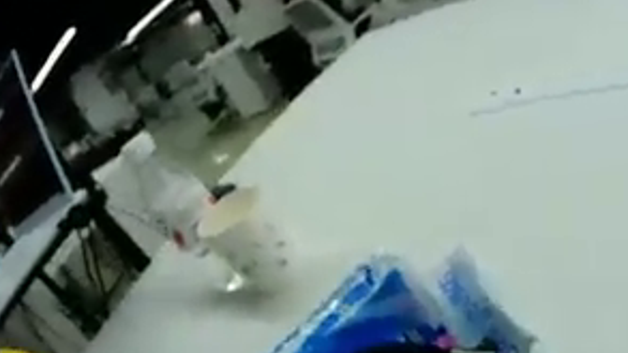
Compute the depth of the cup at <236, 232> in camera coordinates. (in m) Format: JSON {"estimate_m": 0.355}
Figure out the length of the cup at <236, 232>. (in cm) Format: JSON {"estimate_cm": 9.4}
